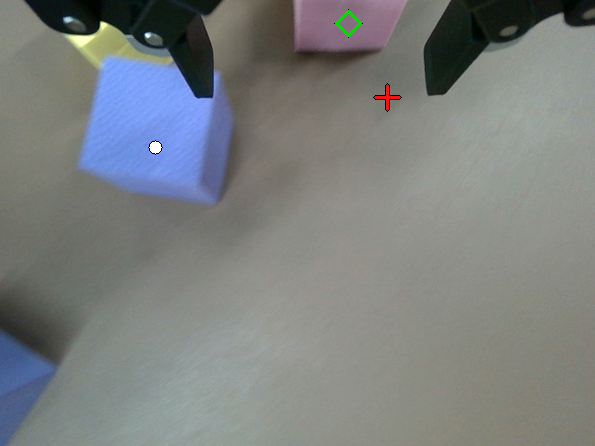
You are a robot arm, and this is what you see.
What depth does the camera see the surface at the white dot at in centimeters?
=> Approx. 18.0cm.
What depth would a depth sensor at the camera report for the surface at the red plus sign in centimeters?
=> Approx. 24.9cm.
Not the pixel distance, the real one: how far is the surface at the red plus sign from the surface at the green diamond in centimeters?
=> Approx. 5.6cm.
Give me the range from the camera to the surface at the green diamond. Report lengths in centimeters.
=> Approx. 22.4cm.
